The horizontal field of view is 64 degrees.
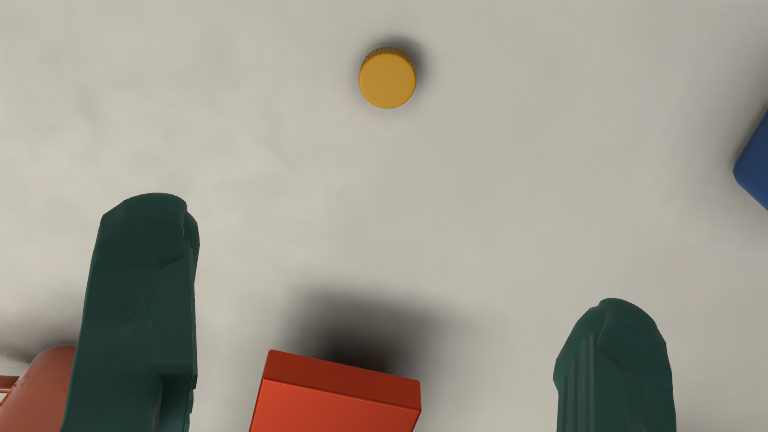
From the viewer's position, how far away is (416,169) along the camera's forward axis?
1.091ft

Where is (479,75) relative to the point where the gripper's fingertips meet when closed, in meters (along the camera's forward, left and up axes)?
(0.185, -0.046, 0.084)

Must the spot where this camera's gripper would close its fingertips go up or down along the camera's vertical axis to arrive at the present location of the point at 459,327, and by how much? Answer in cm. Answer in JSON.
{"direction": "down", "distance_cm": 5.4}

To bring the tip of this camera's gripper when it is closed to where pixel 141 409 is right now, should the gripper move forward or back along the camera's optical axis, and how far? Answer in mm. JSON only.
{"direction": "back", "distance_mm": 46}

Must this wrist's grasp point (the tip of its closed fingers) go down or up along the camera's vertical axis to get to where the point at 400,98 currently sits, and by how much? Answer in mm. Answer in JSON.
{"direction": "up", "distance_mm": 72}

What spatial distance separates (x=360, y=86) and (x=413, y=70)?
2.6 cm

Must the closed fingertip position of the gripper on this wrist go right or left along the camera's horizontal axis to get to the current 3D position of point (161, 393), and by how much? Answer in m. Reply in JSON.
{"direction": "left", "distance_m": 0.030}

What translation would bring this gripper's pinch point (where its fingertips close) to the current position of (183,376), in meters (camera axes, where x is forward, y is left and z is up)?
(-0.040, 0.027, -0.006)

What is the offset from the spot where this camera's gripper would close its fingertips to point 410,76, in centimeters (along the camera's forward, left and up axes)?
(17.3, -1.2, 8.1)

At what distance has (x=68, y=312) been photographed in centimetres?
38.3

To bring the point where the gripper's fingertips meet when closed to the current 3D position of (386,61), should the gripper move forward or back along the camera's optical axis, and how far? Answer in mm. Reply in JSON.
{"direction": "forward", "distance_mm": 170}

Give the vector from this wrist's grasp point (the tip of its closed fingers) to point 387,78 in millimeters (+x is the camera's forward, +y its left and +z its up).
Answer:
(174, -1, 80)

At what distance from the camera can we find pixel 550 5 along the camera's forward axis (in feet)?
0.952

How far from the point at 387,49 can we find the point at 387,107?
0.090ft

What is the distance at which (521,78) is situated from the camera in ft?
1.008

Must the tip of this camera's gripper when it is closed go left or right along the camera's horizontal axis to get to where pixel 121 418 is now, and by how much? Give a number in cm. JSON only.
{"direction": "left", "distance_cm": 3.2}

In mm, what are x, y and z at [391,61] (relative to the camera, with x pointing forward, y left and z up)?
(292, -4, 73)

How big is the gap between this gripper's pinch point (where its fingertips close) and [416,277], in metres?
0.247

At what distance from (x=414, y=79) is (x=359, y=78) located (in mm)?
26

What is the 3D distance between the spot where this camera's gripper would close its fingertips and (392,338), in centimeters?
27.5
